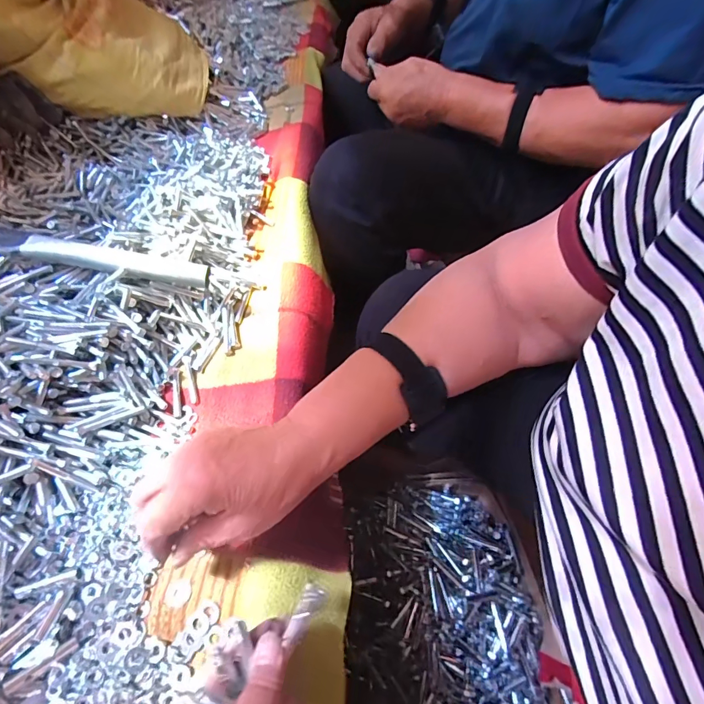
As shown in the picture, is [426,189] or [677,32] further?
[426,189]

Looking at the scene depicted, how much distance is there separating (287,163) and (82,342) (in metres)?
0.44

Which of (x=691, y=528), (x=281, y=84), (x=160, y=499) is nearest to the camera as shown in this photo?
(x=691, y=528)

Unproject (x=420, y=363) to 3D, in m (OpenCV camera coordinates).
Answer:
(0.052, 0.009, 0.318)

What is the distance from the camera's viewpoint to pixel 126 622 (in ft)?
0.96

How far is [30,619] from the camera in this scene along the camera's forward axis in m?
0.28

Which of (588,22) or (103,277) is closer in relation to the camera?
(103,277)

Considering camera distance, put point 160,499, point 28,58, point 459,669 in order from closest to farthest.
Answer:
point 160,499 → point 459,669 → point 28,58

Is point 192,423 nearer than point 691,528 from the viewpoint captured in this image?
No

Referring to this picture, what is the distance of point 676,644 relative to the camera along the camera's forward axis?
0.21 m

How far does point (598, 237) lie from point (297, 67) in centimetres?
96.4

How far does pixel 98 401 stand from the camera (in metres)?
0.37

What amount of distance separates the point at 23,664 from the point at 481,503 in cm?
58.3

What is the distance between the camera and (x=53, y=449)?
1.102 ft

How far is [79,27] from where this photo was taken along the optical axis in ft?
1.96

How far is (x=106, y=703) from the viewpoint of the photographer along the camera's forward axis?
0.26 meters

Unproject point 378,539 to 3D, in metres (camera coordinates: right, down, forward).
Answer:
(0.036, 0.260, 0.559)

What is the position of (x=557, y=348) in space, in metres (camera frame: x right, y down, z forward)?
(0.169, -0.002, 0.347)

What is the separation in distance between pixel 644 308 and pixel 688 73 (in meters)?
0.38

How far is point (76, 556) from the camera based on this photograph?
309 millimetres

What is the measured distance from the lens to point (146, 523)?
0.805 feet

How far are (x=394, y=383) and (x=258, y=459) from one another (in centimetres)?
11.4

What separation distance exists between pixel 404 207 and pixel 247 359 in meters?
0.32
